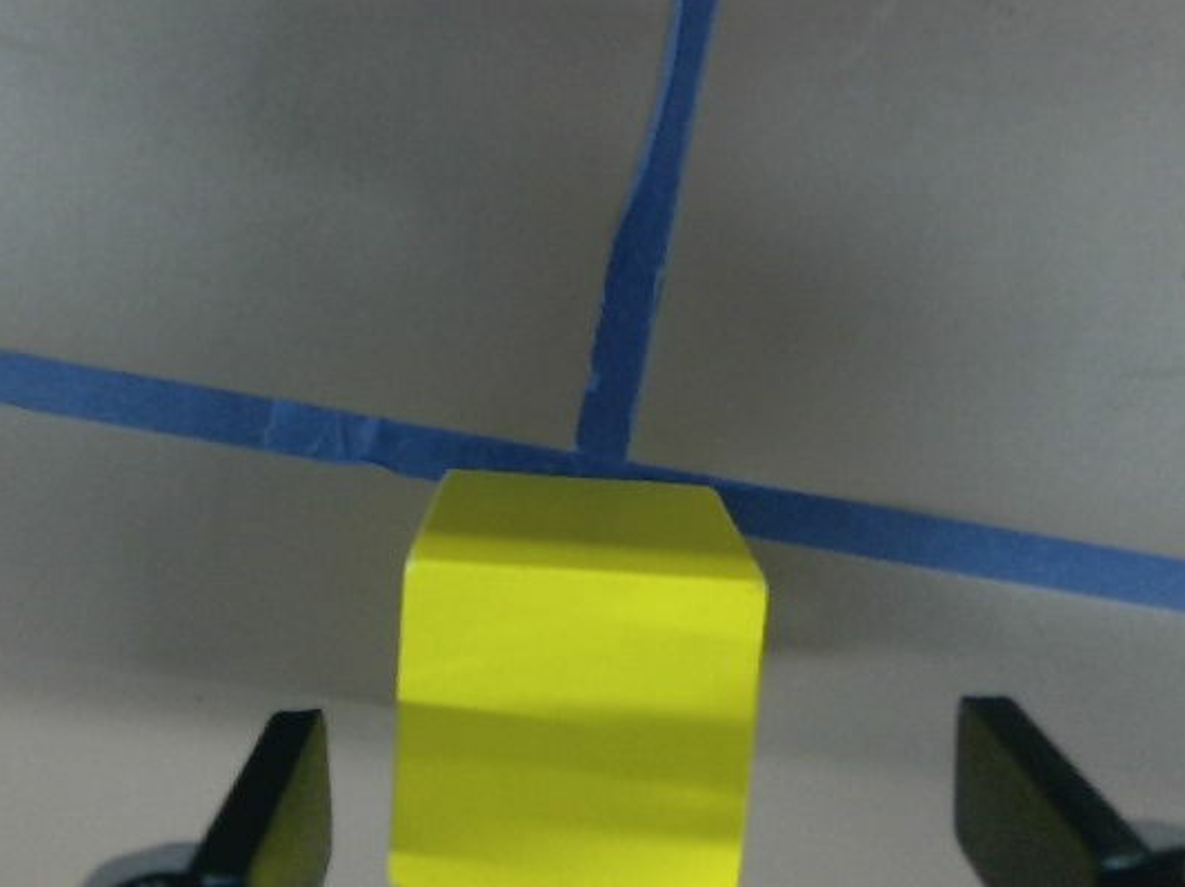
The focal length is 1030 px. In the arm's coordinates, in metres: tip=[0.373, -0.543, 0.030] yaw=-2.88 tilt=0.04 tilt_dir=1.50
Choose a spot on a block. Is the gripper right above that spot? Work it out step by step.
Block: pixel (583, 690)
Spot straight below the gripper: (634, 726)
Offset right in the image: about -0.008 m
Offset up in the image: about 0.013 m
Image right, in the arm's axes = (cos(yaw), sin(yaw)) = (cos(-2.88), sin(-2.88)) = (-0.966, -0.259)
Image up, in the arm's axes = (-sin(yaw), cos(yaw)) = (0.259, -0.966)
Move = offset right * image right + offset up * image up = -0.008 * (-0.966, -0.259) + 0.013 * (0.259, -0.966) = (0.011, -0.010) m
Target = tip + move = (0.373, -0.543) + (0.011, -0.010) = (0.384, -0.553) m
Distance to move = sqrt(0.011^2 + (-0.010)^2) = 0.015 m
Lined up (within 0.02 m)? 0.015 < 0.02, so yes
